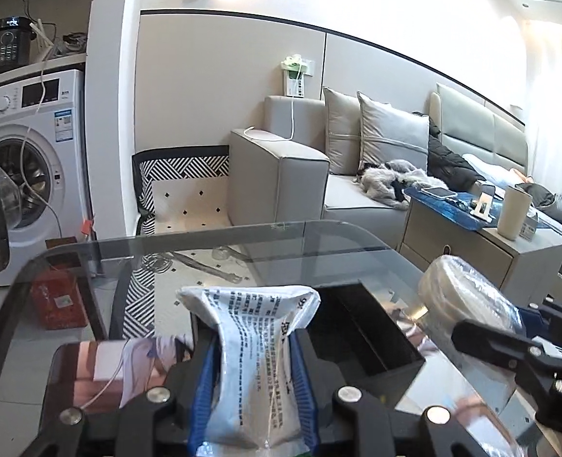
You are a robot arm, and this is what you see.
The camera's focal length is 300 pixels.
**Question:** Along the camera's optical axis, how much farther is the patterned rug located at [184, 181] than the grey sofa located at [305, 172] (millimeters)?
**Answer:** 621 mm.

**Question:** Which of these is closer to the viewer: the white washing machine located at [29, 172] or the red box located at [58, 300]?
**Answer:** The red box.

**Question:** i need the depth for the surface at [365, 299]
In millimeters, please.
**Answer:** 286 mm.

